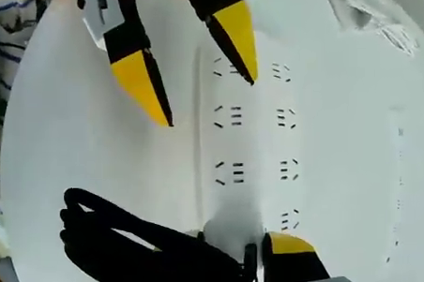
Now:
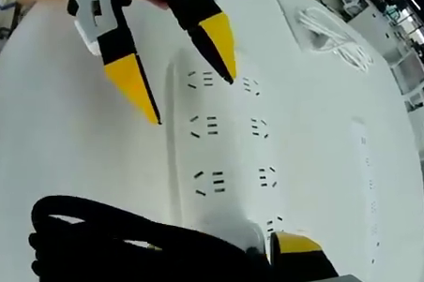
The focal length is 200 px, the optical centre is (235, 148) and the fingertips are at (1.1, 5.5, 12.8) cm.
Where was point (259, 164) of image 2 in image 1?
[281, 156]
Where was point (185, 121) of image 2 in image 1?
[209, 110]
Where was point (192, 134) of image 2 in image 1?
[216, 124]
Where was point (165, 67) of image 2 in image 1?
[192, 51]
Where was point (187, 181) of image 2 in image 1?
[208, 169]
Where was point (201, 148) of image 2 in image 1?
[223, 139]
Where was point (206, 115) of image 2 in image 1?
[231, 105]
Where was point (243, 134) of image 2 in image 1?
[267, 125]
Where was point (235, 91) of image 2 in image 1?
[263, 78]
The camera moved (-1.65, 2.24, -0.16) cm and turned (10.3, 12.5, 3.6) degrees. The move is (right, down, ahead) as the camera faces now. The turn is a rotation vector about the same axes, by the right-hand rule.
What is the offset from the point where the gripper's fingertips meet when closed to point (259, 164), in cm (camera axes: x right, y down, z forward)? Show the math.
Match in image 1: (281, 156)
Lens distortion: small
With the camera's turn undone = (281, 156) rotated by (-10.3, -12.5, -3.6) degrees = (239, 191)
Parallax in y = 191 - 164 = 27 px
Pixels from centre = 191 - 148 = 43 px
Depth = (focal length × move down - pixels from centre × move ahead) / parallax = (200 × 2.24 - 43 × (-0.16)) / 27 = (448 - (-6.88)) / 27 = 454.88 / 27 = 16.8 cm
Right of the camera = (x - centre x) × depth / focal length = (259 - 235) × 16.8 / 200 = 2.0 cm
Down from the camera = (y - centre y) × depth / focal length = (164 - 148) × 16.8 / 200 = 1.3 cm
From the fingertips = (right, down, depth) - fingertips = (2.0, 1.3, 16.8) - (1.1, 5.5, 12.8) = (0.9, -4.2, 4.0) cm
Between the fingers? no
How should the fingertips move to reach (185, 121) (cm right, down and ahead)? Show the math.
Match in image 1: (209, 110)
Lens distortion: small
With the camera's turn undone = (209, 110) rotated by (-10.3, -12.5, -3.6) degrees = (162, 149)
Parallax in y = 149 - 121 = 28 px
Pixels from centre = 149 - 148 = 1 px
Depth = (focal length × move down - pixels from centre × move ahead) / parallax = (200 × 2.24 - 1 × (-0.16)) / 28 = (448 - (-0.16)) / 28 = 448.16 / 28 = 16.0 cm
Right of the camera = (x - centre x) × depth / focal length = (185 - 235) × 16.0 / 200 = -4.0 cm
Down from the camera = (y - centre y) × depth / focal length = (121 - 148) × 16.0 / 200 = -2.2 cm
From the fingertips = (right, down, depth) - fingertips = (-4.0, -2.2, 16.0) - (1.1, 5.5, 12.8) = (-5.1, -7.7, 3.2) cm
Between the fingers? no
